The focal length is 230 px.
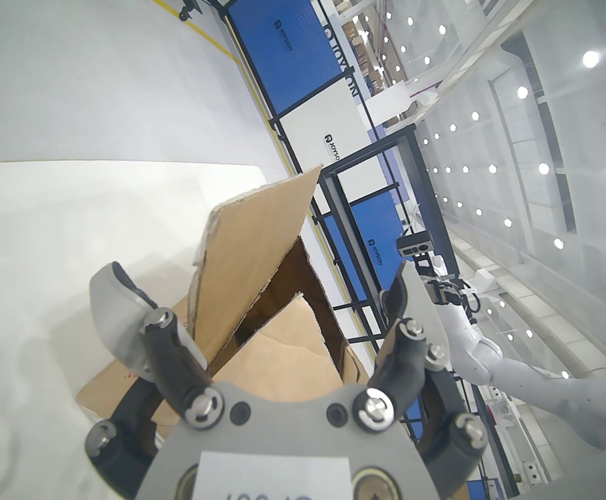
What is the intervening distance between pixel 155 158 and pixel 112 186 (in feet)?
3.62

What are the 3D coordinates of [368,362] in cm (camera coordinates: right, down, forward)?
(108.2, 148.6, 307.1)

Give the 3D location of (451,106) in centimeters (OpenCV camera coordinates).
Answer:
(351.4, -319.0, 466.0)

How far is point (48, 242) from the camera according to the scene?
21.8cm

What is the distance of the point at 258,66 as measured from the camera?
9.011 ft

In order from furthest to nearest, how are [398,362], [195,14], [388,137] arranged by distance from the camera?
[195,14], [388,137], [398,362]

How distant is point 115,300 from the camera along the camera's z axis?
0.248ft

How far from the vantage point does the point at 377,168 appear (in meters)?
2.75

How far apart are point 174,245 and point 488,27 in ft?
16.77

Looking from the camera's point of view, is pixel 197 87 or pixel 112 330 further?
pixel 197 87

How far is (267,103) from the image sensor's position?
2879mm

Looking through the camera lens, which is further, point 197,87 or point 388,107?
point 388,107

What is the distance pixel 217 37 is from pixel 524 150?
16.983 ft

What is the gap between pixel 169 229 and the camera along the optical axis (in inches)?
14.06

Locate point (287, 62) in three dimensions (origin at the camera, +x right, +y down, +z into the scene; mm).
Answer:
(-31, -2304, 2636)

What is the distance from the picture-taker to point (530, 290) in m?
4.25

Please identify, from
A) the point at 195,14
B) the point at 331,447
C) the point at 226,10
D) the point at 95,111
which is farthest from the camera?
the point at 226,10

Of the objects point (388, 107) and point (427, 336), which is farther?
point (388, 107)

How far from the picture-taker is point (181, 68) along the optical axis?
1.64 m

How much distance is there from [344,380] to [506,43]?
5.33m

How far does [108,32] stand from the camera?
3.665ft

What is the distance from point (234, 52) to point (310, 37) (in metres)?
0.95

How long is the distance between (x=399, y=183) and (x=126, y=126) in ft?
9.07
